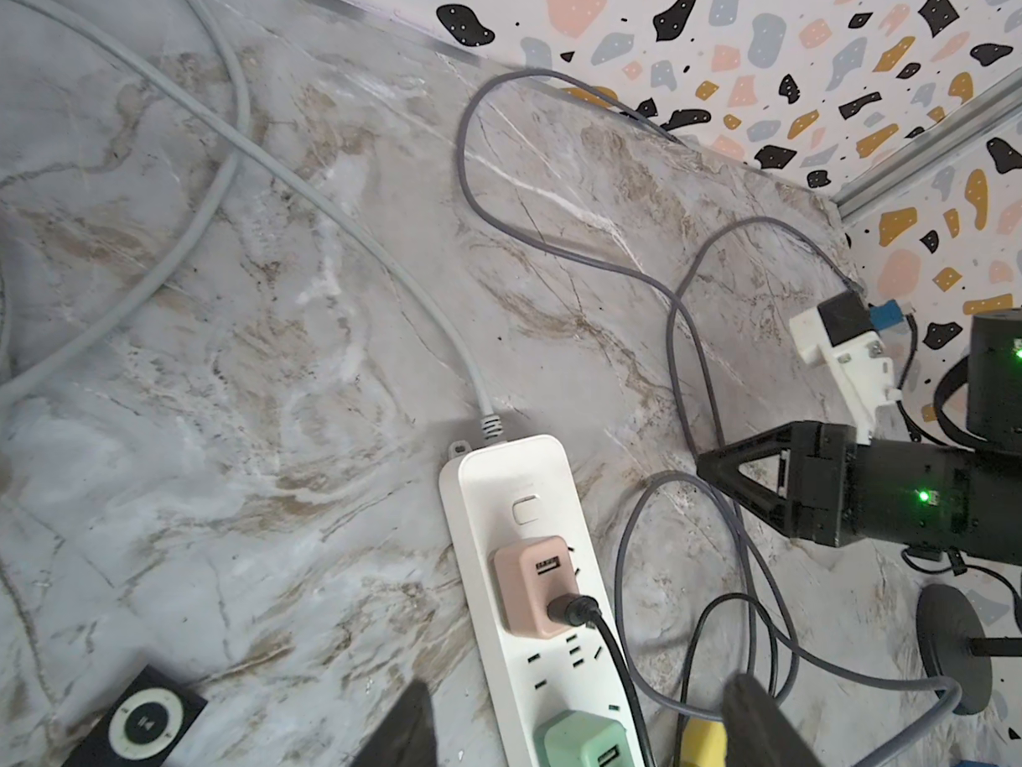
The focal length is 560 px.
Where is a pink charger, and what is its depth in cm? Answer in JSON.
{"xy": [531, 582], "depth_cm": 25.7}
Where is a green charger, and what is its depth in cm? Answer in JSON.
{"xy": [582, 763], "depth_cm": 25.5}
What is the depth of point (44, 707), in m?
0.21
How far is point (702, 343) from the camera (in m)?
0.50
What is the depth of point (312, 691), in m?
0.26
